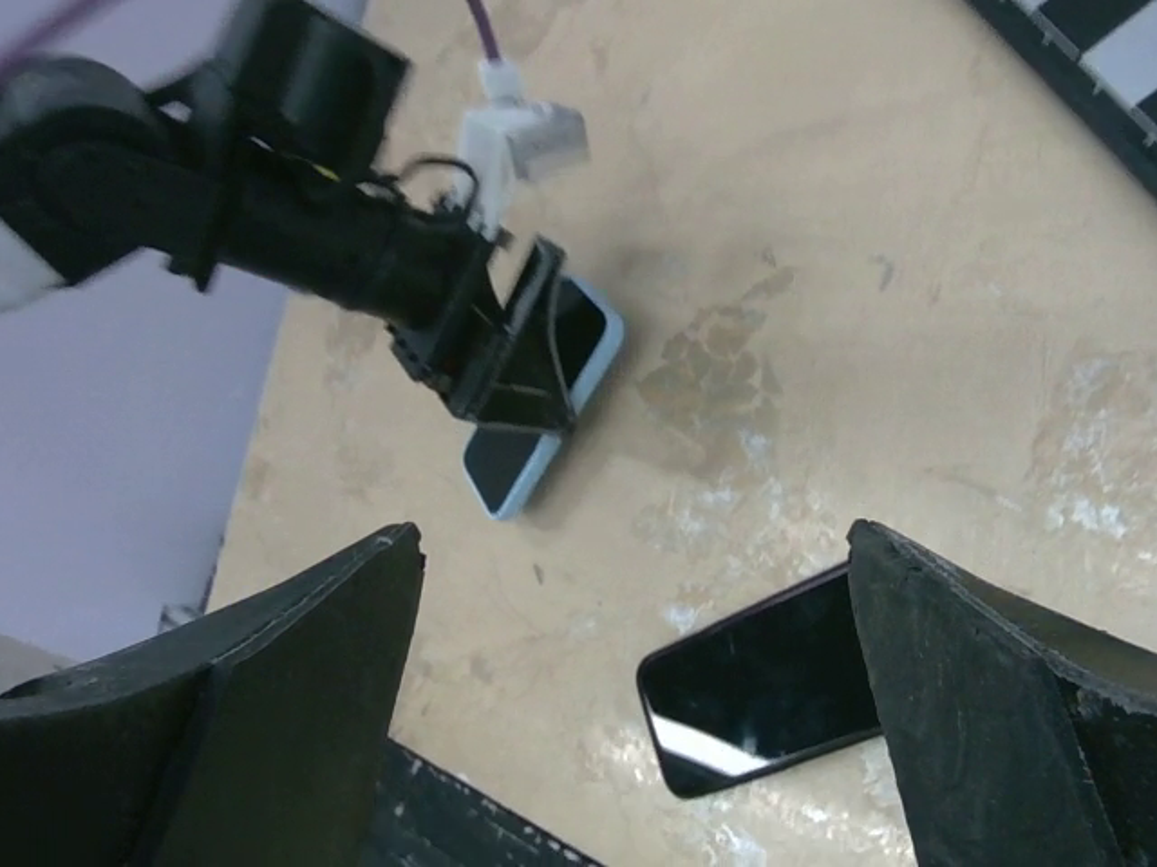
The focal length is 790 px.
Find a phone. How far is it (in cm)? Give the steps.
Location: (758, 694)
Opposite edges: (734, 614), (789, 767)
Size in the image = √((789 − 734)² + (767 − 614)²) = 163 px
Actual size ≈ 7.5 cm
Depth = focal length × actual size / size in the image = 790 × 7.5 / 163 = 36.3 cm
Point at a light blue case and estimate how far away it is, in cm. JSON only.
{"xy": [608, 347], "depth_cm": 46.7}
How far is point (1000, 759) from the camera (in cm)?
8.5
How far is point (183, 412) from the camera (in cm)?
78.1
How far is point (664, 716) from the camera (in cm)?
40.7
